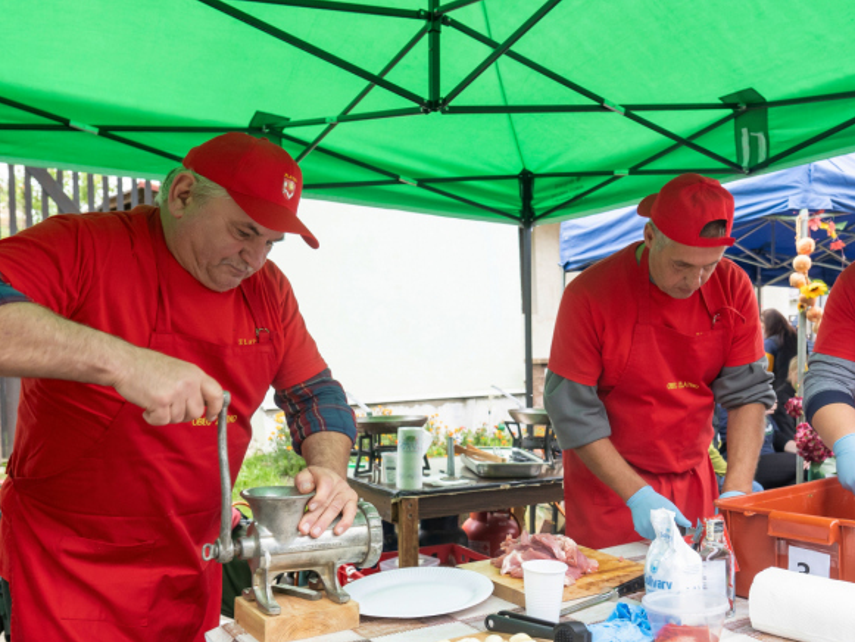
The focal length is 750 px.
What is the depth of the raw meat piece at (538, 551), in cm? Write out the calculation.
Edge pixels: (500, 550), (598, 564)
Real size ~ 26.0 cm
Apparent size = sqrt((598 - 500)**2 + (564 - 550)**2) = 99 px
Depth = focal length * real size / apparent size = 750 * 26.0 / 99 = 197.0 cm
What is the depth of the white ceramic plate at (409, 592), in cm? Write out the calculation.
Edge pixels: (352, 599), (493, 584)
Real size ~ 34.6 cm
Apparent size = sqrt((493 - 352)**2 + (599 - 584)**2) = 142 px
Depth = focal length * real size / apparent size = 750 * 34.6 / 142 = 182.7 cm
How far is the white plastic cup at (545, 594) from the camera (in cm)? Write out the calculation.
Edge pixels: (545, 559), (545, 620)
Real size ~ 13.0 cm
Apparent size = 620 - 559 = 61 px
Depth = focal length * real size / apparent size = 750 * 13.0 / 61 = 159.8 cm
